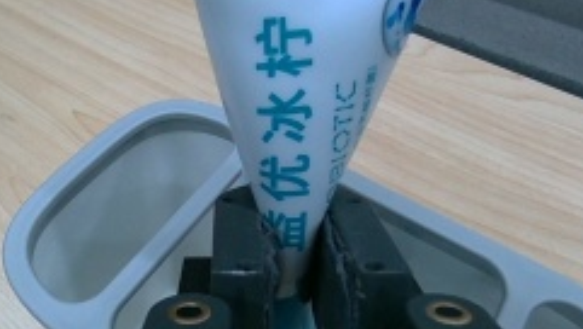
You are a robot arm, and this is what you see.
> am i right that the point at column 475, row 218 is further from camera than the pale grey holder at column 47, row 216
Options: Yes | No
Yes
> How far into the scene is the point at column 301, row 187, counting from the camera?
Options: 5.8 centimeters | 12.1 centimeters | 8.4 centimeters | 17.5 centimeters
8.4 centimeters
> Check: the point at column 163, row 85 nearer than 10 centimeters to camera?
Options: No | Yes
No
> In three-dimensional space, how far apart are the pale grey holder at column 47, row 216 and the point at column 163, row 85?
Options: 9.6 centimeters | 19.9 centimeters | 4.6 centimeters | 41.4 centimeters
19.9 centimeters
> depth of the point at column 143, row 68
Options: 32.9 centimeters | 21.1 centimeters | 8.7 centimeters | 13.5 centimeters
32.9 centimeters
